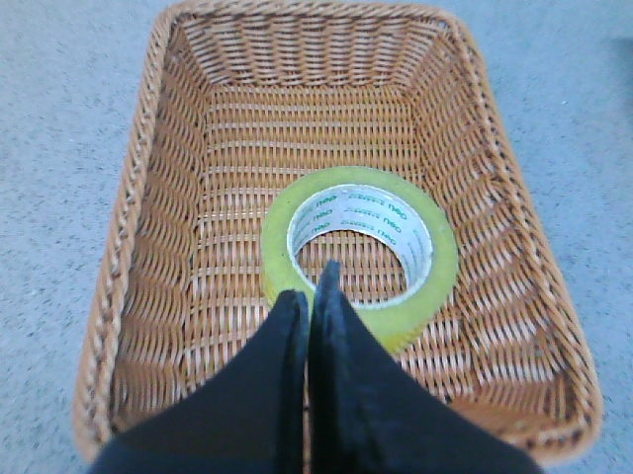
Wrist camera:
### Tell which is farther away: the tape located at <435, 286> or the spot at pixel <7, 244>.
spot at pixel <7, 244>

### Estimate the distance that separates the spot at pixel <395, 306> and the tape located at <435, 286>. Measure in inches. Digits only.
1.0

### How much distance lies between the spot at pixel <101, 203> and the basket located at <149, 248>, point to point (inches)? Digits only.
3.7

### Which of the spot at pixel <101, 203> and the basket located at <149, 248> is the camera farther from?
spot at pixel <101, 203>

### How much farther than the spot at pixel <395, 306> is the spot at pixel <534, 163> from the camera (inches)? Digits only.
6.1

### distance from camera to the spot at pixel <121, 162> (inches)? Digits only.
14.4

